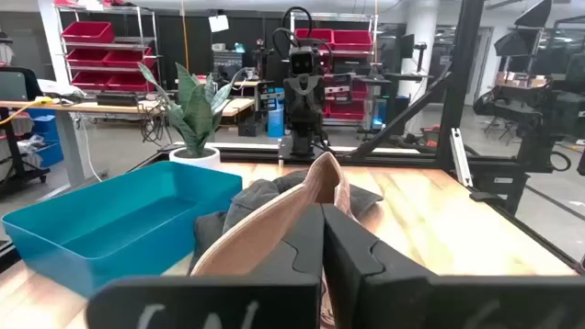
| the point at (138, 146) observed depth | 3.717 m. |
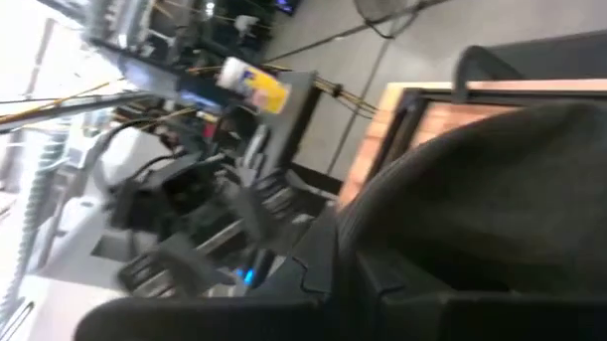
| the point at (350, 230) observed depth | 0.091 m. |
